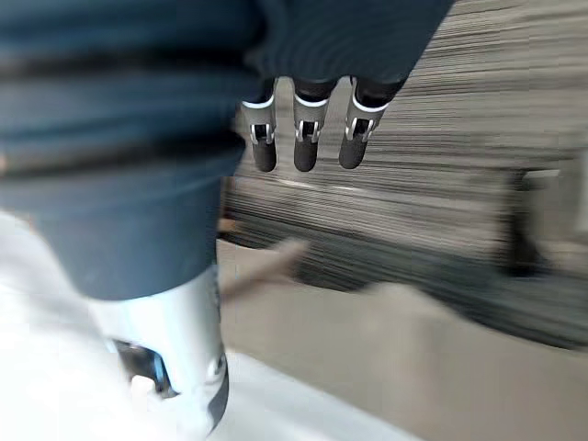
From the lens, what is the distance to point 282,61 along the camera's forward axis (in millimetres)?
66

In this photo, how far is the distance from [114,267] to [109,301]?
1.2 centimetres

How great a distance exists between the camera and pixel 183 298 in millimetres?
78

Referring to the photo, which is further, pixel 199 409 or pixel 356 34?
pixel 199 409

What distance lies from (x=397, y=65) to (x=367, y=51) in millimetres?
11

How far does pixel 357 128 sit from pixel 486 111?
0.530 meters

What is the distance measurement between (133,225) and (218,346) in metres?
0.074

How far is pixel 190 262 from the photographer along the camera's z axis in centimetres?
7.8

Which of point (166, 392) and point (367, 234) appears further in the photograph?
point (367, 234)

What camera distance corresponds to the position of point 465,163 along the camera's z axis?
540mm

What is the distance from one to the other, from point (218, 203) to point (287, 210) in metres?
0.699

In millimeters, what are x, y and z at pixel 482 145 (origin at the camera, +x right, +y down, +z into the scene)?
(369, -161, 521)

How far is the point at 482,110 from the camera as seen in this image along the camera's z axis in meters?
0.514

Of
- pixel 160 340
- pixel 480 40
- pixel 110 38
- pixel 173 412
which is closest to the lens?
pixel 110 38

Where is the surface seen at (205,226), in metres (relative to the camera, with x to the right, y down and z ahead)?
(-0.024, -0.001, 0.083)

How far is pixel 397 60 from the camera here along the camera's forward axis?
73mm

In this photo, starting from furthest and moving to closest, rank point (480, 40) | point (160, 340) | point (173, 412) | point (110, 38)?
point (480, 40) > point (173, 412) > point (160, 340) > point (110, 38)

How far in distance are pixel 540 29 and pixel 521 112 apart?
135 millimetres

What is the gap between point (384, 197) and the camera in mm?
644

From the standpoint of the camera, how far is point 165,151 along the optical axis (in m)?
0.060

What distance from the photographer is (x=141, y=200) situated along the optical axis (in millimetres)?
62

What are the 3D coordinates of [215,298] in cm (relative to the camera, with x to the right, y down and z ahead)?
(-2.9, 2.7, 11.3)

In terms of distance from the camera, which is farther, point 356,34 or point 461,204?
point 461,204
